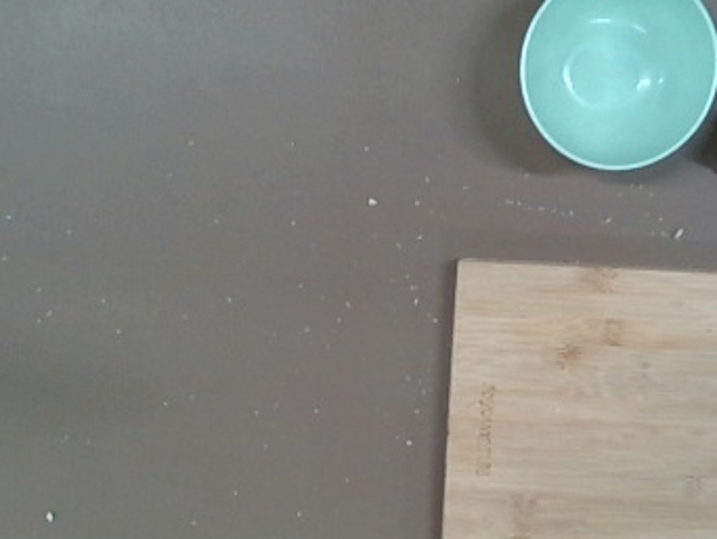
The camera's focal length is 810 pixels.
measured depth of the surface at (544, 347) (inches): 21.6
distance between the surface at (336, 321) and the surface at (544, 347) (inches): 5.8
distance the surface at (688, 401) to the surface at (372, 53) (inches): 12.7
